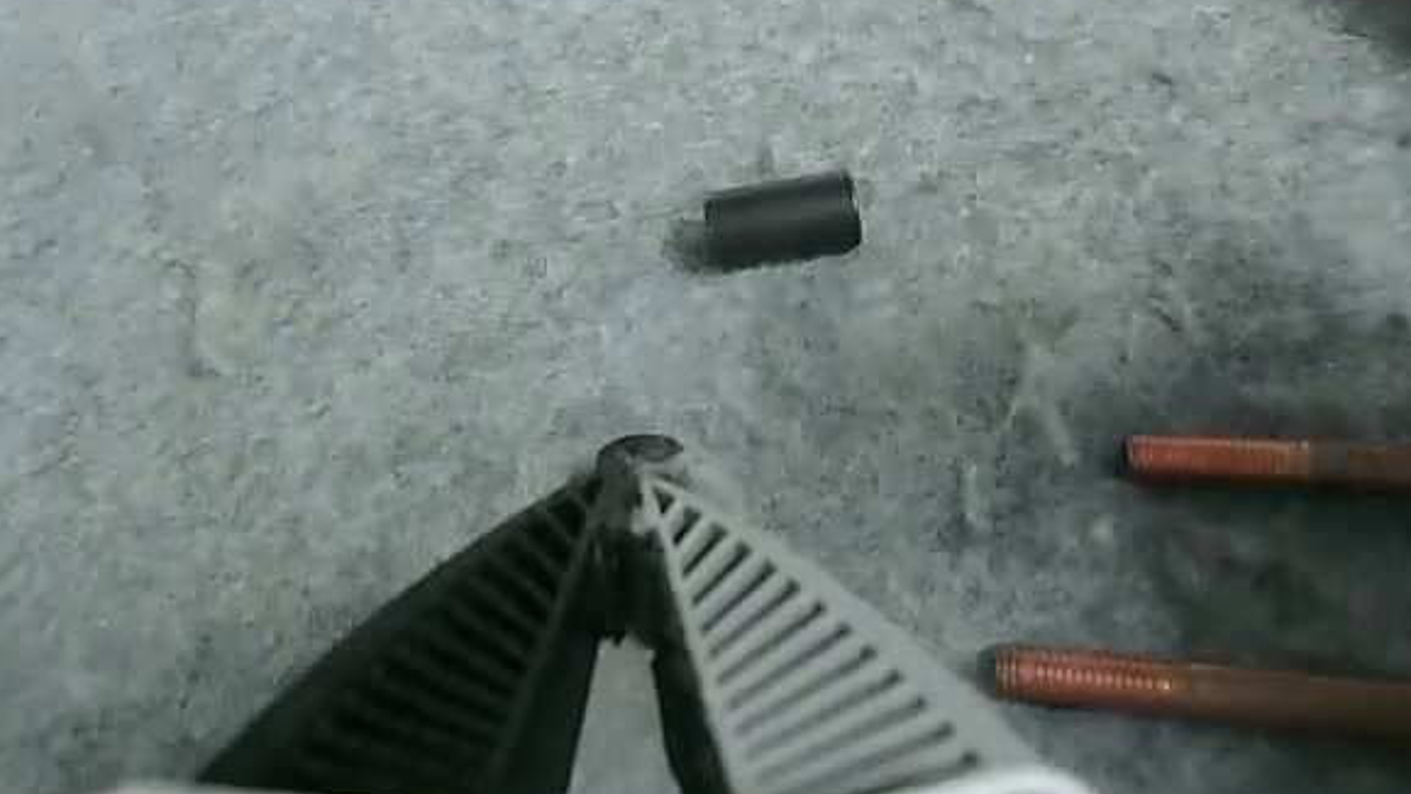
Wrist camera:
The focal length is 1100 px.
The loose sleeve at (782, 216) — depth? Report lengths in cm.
That's 24.5 centimetres.
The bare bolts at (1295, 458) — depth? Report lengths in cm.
That's 19.4 centimetres.
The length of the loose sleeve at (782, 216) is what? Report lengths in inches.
I'd put the loose sleeve at (782, 216) at 1.4 inches.
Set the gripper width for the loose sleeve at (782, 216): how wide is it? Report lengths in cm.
Close to 1.8 centimetres.
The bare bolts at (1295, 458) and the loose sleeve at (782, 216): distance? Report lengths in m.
Estimated: 0.110 metres.
